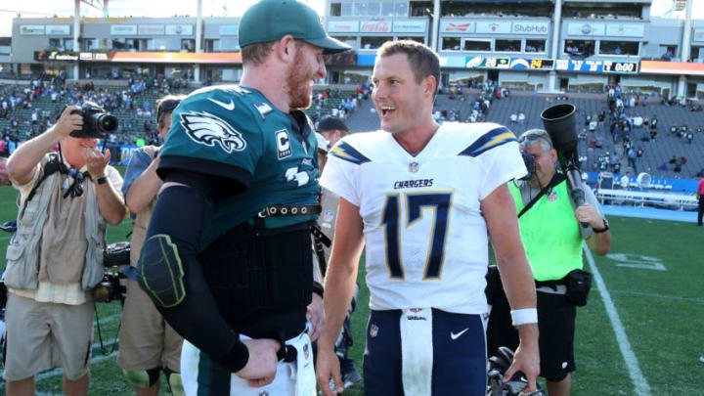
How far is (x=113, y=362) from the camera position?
479 cm

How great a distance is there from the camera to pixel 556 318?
3781 millimetres

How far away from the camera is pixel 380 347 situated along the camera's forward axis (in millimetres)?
2285

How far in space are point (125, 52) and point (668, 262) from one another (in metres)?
57.7

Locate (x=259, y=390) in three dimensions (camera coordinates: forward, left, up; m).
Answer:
(1.73, 0.27, -0.57)

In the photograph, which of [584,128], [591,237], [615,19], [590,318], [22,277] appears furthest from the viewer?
[615,19]

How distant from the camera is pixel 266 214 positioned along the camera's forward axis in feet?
5.57

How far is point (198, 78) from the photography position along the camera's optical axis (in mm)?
56781

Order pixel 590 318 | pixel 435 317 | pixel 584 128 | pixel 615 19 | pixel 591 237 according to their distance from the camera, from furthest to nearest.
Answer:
pixel 615 19
pixel 584 128
pixel 590 318
pixel 591 237
pixel 435 317

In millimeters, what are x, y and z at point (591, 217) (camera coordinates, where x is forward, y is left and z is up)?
(3592, -1461, -120)

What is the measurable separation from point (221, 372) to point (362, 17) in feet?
180

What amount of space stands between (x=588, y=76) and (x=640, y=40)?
16.8 feet

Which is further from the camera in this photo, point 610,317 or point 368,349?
point 610,317

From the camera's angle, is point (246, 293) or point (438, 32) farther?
point (438, 32)

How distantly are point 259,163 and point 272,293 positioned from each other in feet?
1.28

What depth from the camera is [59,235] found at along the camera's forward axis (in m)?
3.31

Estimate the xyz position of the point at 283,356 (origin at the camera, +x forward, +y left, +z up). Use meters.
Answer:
(1.75, 0.20, -0.47)

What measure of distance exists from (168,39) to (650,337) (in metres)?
60.2

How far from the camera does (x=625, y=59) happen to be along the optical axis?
158 feet

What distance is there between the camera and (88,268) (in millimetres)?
3354

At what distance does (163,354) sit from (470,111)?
1573 inches

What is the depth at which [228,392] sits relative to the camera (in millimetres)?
1725

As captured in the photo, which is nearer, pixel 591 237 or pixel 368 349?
pixel 368 349
